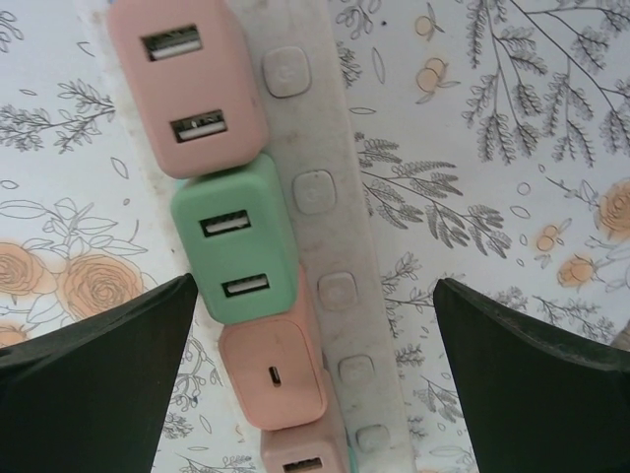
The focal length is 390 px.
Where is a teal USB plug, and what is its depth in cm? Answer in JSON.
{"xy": [230, 217], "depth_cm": 9.9}
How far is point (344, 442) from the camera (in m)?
0.144
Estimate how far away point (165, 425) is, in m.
0.213
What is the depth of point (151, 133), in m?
0.089
